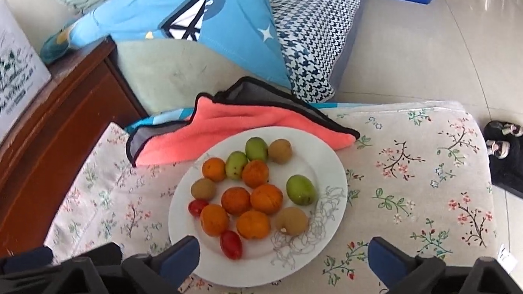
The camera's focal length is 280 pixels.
Is the orange at (214, 167) small enough across to fit a 7 centimeters opening?
Answer: Yes.
What's the distance from my viewpoint to the white plate (cm)?
Answer: 25.4
Estimate depth: the pink towel. (in cm)
Answer: 37.1
Find the depth of the orange at (214, 167). (in cm)
Answer: 32.4
